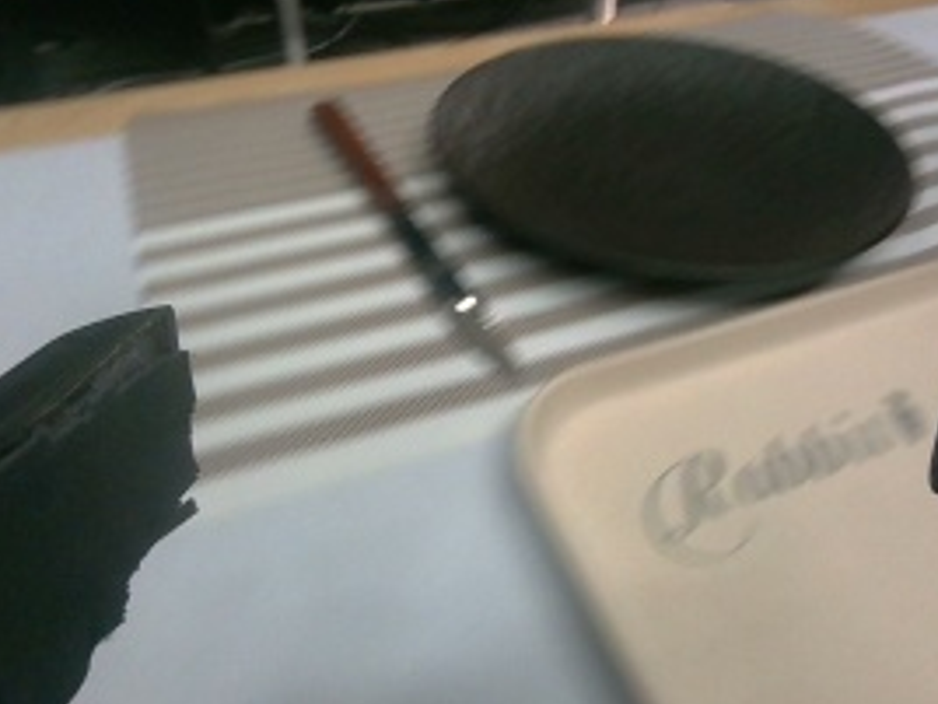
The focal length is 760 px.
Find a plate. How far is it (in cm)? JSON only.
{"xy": [656, 155], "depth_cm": 35.0}
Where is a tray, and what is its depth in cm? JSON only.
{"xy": [803, 607], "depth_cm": 19.1}
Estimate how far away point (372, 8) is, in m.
2.146
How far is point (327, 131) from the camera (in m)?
0.364
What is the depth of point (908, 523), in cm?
21.0
